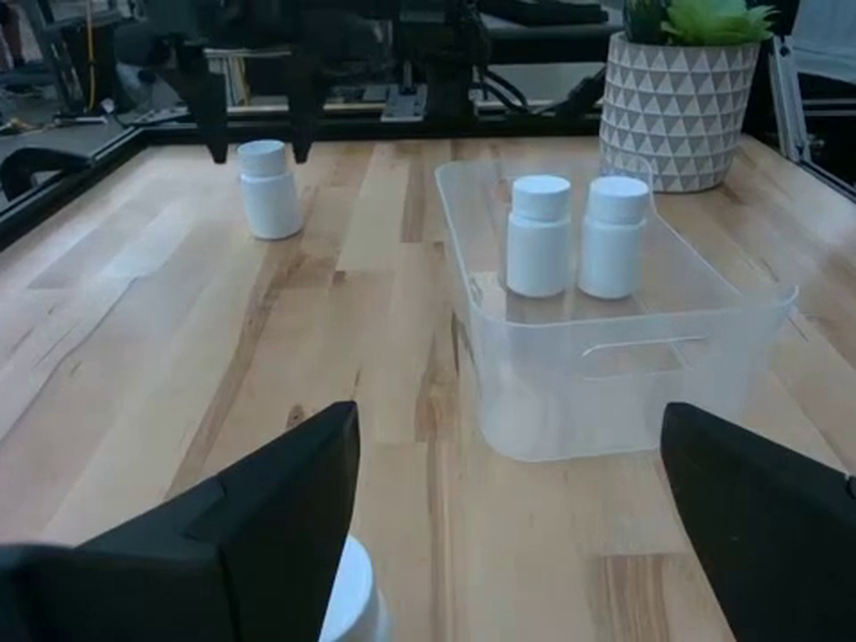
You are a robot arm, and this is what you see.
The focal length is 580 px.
Work out how long the bottle @ (537, 259) is. A rough figure will do. About 3 inches
is the bottle @ (537, 259) thinner than 3.3 inches across Yes
Is the potted plant @ (689, 41) nearer to the camera than the bottle @ (537, 259), or the other way round? The bottle
